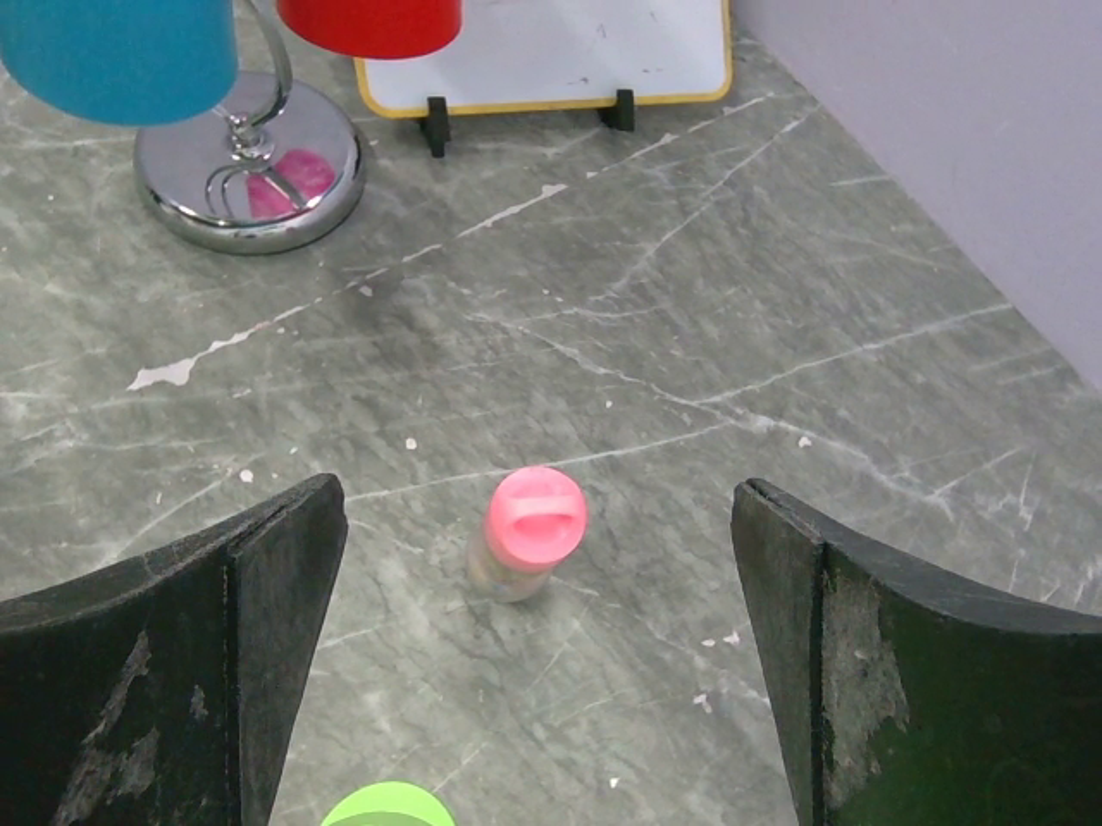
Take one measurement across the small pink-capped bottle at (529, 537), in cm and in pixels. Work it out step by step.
Physical size ≈ 3.7 cm
Edge pixels: (485, 515), (565, 555)
Apparent size = √((565 − 485)² + (555 − 515)²) = 89 px
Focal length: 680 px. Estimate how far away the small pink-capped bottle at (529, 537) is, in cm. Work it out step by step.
Distance from the camera = focal length × physical size / apparent size = 680 × 3.7 / 89 = 28.3 cm
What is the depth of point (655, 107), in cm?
56.9
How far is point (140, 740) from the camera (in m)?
0.07
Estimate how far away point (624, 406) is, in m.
0.45
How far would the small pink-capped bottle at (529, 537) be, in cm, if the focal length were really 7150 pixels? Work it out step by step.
Distance from the camera = focal length × physical size / apparent size = 7150 × 3.7 / 89 = 297.2 cm
